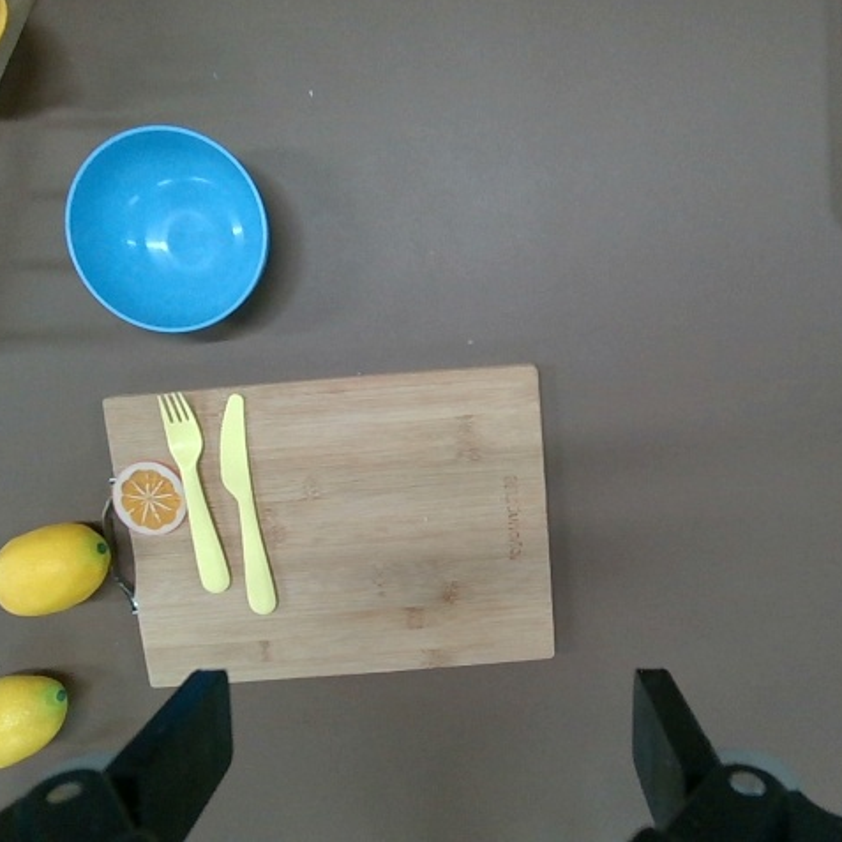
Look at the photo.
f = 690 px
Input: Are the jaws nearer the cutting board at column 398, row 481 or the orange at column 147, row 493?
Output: The cutting board
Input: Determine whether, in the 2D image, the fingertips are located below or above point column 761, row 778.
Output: Above
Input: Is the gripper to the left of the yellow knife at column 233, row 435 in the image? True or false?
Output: False
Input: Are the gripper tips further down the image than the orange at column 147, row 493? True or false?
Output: True
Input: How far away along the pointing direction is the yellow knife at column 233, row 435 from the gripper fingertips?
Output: About 14.0 inches
